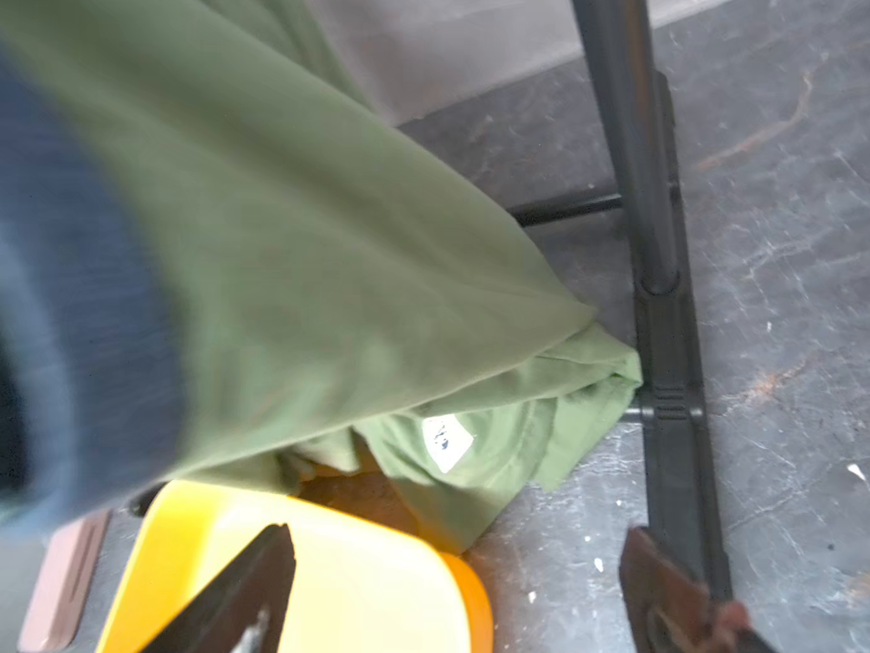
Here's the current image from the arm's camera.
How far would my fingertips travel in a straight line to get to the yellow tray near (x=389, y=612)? Approx. 28.9 cm
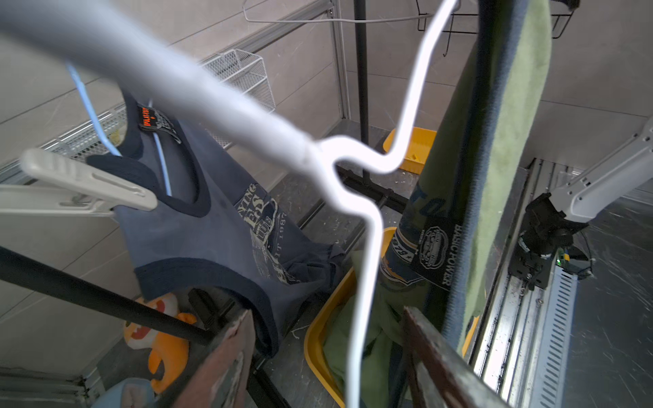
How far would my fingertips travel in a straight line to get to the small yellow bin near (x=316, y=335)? Approx. 44.7 cm
